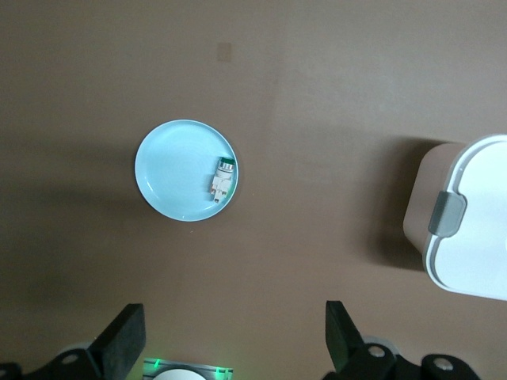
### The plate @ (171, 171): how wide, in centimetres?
18.8

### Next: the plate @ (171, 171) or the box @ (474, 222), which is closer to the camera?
box

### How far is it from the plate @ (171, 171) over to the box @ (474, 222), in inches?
19.3

